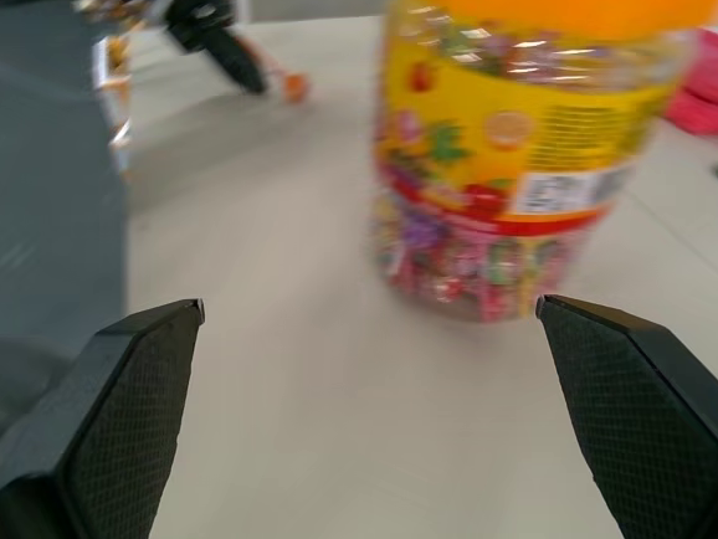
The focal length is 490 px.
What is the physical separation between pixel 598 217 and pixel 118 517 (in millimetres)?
259

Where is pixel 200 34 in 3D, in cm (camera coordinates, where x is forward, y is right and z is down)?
(42.1, -13.7, -20.4)

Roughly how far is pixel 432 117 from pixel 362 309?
4.99 inches

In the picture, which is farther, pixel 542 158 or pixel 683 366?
pixel 542 158

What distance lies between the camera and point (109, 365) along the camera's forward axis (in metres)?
0.066

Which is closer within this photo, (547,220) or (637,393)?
(637,393)

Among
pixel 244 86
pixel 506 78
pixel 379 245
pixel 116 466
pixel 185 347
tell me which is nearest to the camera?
pixel 116 466

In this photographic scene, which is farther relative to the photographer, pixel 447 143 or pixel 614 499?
pixel 447 143

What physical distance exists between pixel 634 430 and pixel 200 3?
0.451m

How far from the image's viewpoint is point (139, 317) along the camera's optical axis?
8.4cm

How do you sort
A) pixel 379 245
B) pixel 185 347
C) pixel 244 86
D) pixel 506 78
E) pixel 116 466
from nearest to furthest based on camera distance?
pixel 116 466, pixel 185 347, pixel 506 78, pixel 379 245, pixel 244 86

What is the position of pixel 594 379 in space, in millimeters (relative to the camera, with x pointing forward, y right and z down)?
(82, 39, 18)

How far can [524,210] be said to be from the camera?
238mm

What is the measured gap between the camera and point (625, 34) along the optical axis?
0.181 meters

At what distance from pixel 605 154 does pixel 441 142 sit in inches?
2.90

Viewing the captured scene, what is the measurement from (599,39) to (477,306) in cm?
15.7

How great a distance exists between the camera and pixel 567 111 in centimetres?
20.1

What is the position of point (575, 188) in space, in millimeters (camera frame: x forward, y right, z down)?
(232, 102, -38)

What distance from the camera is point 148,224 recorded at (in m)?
0.355

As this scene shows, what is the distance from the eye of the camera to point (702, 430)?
5.9cm

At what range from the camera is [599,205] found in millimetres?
250

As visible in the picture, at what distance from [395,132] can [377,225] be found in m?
0.093

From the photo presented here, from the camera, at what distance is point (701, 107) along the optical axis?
18.82 inches
